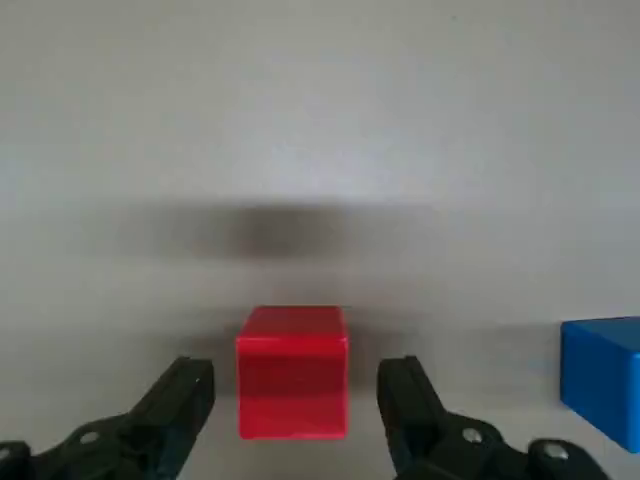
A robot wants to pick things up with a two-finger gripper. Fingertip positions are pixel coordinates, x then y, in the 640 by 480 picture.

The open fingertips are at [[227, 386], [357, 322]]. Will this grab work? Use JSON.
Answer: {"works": true}

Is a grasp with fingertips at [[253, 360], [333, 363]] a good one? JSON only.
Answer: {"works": false, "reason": "too_narrow"}

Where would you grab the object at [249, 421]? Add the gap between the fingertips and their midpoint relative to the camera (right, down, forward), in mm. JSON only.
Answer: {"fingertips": [[224, 363], [361, 360]], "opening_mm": 70, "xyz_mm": [-15, 61, 199]}

